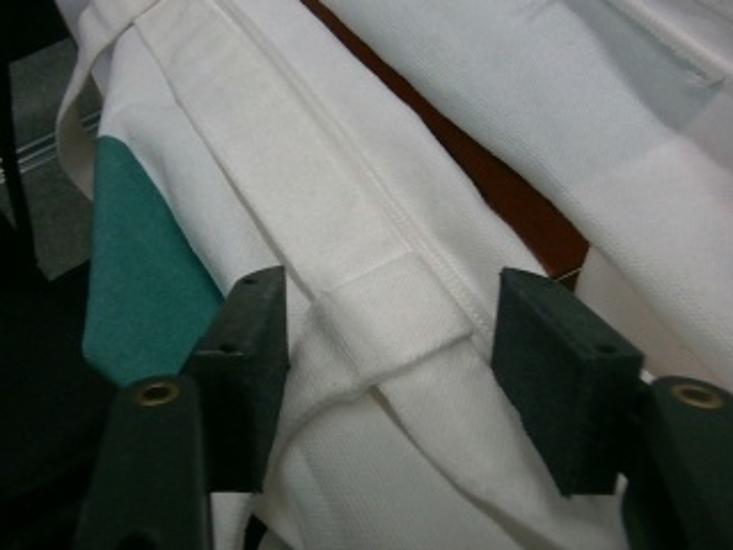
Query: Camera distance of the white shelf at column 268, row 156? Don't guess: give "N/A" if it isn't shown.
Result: N/A
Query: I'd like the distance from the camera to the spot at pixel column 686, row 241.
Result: Roughly 13.7 cm.
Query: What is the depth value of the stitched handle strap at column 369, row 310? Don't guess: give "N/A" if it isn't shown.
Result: Roughly 12.5 cm.
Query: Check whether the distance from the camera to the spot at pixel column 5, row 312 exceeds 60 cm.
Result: No.
